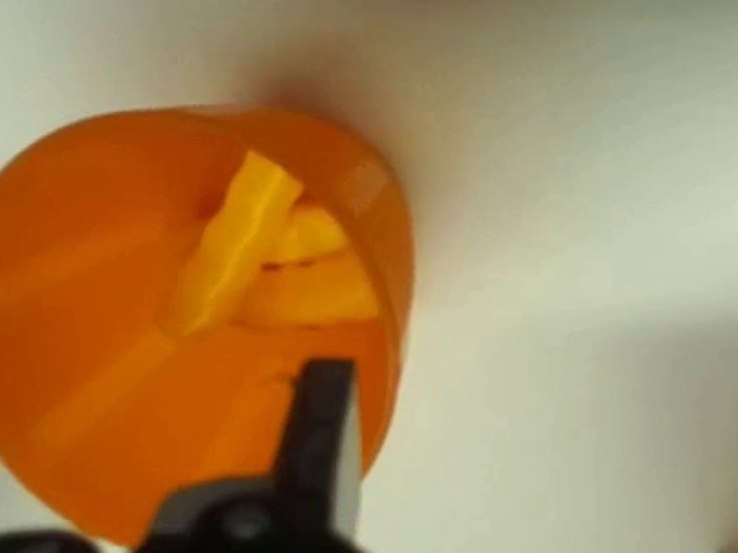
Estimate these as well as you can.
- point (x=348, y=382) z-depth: 0.149 m
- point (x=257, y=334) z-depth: 0.263 m
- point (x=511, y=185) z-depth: 0.263 m
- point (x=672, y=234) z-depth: 0.257 m
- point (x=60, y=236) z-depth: 0.233 m
